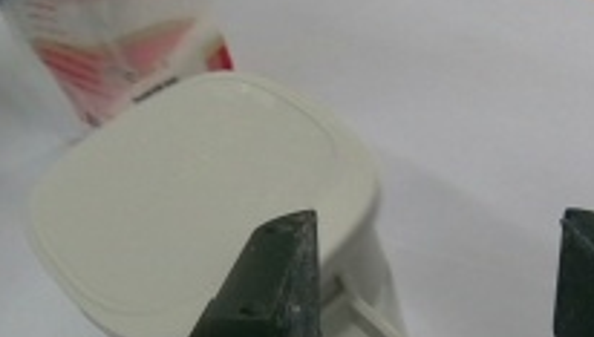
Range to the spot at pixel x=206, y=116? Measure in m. About 0.192 meters from the camera.
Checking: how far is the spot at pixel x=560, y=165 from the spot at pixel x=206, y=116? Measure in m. My estimate is 0.169 meters.
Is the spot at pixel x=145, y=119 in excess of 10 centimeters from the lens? yes
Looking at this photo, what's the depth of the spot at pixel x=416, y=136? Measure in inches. The depth is 12.5 inches.
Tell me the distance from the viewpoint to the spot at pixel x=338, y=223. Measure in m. The camera is 0.146 meters from the spot at pixel x=338, y=223.
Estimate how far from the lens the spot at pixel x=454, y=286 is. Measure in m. It's 0.245 meters away.
